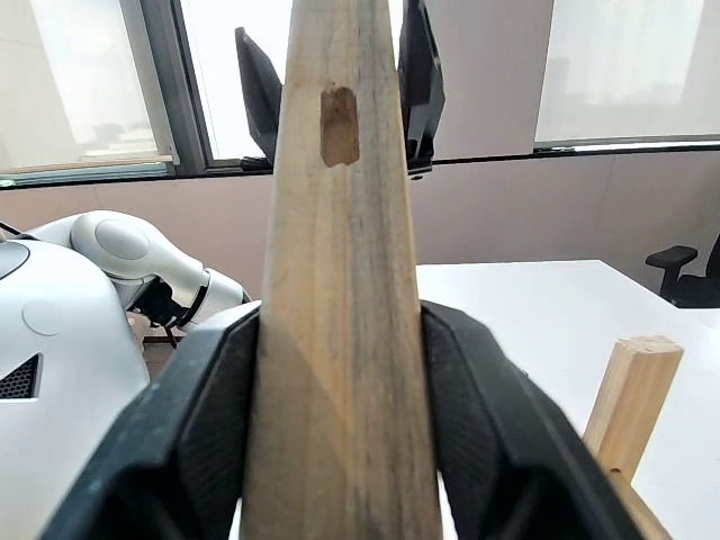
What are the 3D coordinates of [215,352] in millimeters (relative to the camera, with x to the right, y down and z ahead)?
(-28, 13, 68)

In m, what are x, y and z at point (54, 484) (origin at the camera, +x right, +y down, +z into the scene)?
(-0.186, 0.121, 0.209)

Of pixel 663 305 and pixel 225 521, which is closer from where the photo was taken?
pixel 225 521

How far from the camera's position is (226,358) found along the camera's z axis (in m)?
0.070

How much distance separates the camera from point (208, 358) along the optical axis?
0.220 ft

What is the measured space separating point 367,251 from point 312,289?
0.018 metres

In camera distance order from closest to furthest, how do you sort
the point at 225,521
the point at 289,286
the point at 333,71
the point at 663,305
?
the point at 225,521 < the point at 289,286 < the point at 333,71 < the point at 663,305

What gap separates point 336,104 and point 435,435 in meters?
0.103

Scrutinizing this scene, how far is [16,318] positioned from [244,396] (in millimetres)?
230

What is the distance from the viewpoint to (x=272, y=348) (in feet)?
0.280

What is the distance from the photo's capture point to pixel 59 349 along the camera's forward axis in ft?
0.753

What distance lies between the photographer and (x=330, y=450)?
75 mm

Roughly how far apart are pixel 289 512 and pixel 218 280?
0.378 meters

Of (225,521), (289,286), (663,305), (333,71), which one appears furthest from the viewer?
(663,305)

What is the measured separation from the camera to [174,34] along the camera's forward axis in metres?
1.172

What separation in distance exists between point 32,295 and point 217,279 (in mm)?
193

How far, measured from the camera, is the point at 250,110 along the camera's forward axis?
6.51 inches

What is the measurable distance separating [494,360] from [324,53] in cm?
11.6

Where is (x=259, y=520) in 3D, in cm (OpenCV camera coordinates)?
(-2.0, 4.8, 7.2)

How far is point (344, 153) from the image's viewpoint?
107 mm

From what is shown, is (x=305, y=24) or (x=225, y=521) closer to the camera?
(x=225, y=521)

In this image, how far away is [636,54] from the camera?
1165 mm

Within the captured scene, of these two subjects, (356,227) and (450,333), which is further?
(356,227)
